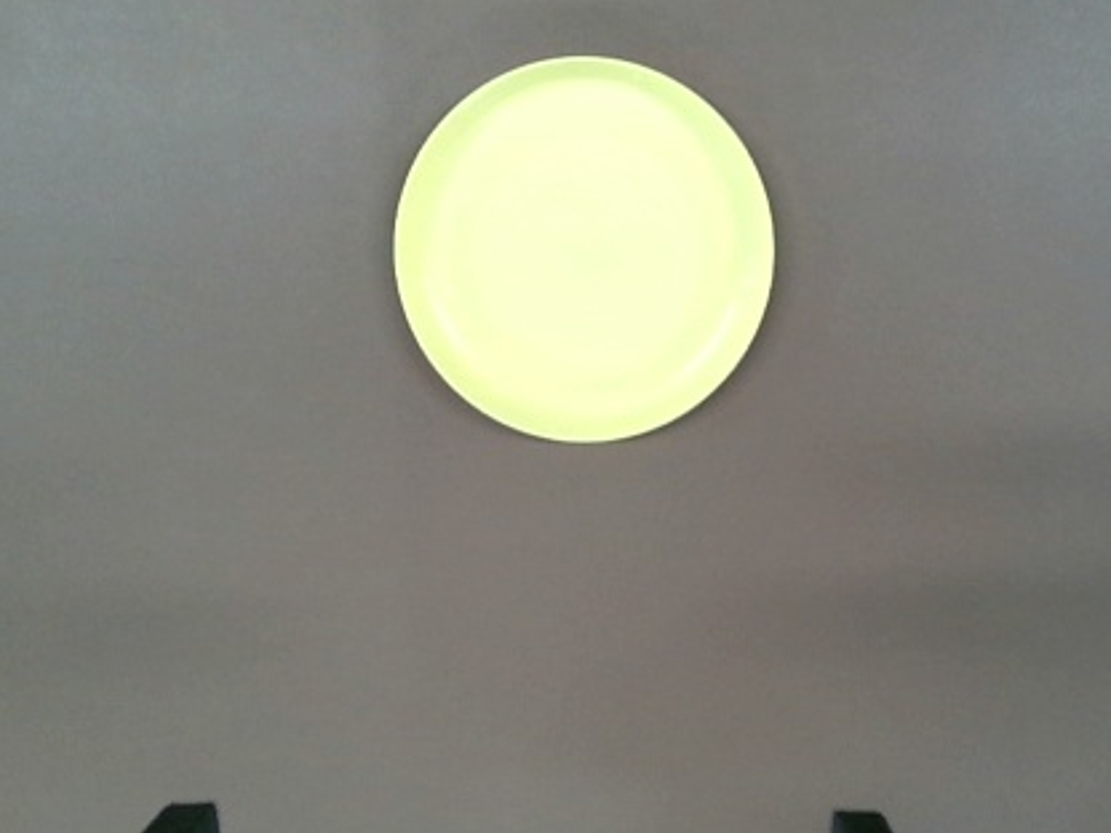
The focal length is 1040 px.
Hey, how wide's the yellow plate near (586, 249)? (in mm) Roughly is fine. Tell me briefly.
Around 187 mm across.
